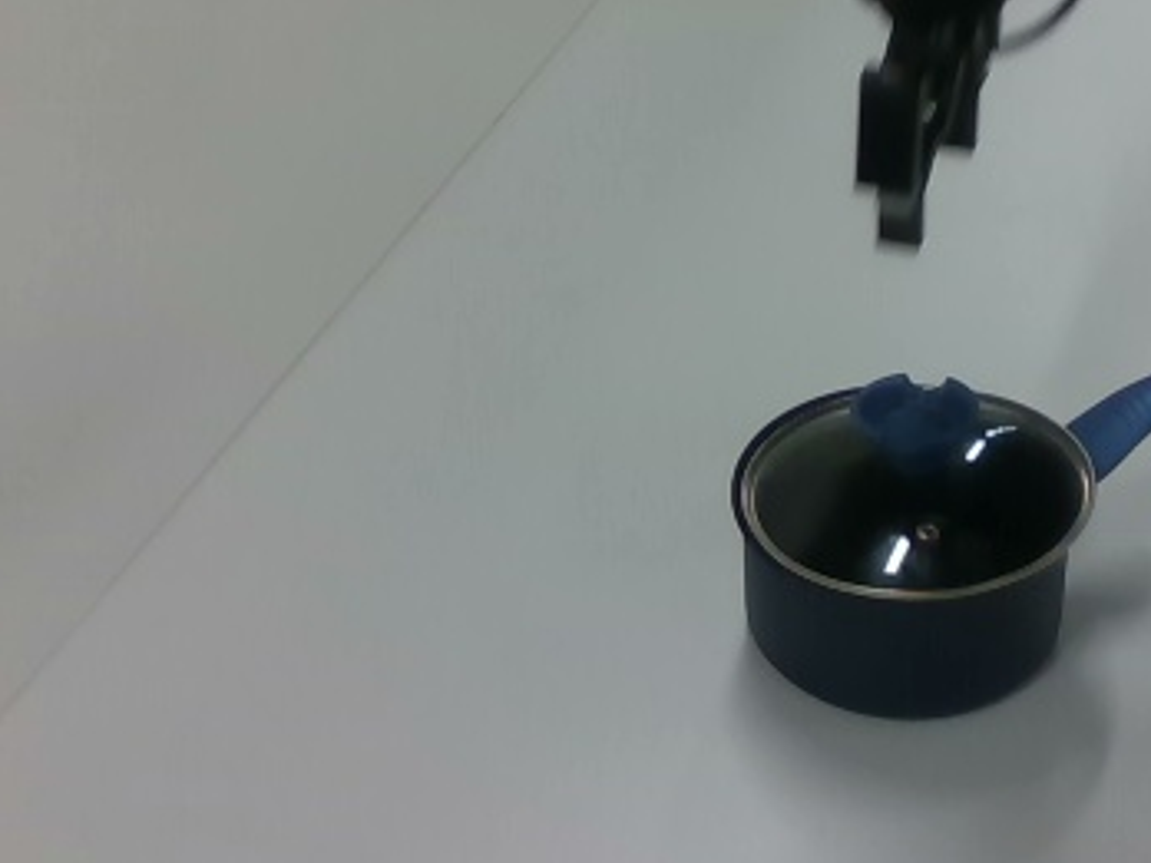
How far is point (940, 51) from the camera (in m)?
0.889
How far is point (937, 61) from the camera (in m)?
0.886
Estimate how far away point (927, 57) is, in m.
0.880
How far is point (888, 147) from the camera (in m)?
0.877
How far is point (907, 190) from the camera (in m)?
0.883
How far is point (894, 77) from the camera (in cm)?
86.3
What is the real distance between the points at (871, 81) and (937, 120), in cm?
4.8
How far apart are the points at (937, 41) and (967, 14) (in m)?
0.018
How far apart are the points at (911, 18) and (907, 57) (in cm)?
1.8
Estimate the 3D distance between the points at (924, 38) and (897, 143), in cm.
4.8
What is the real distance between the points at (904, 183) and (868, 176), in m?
0.017
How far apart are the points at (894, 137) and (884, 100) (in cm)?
1.7
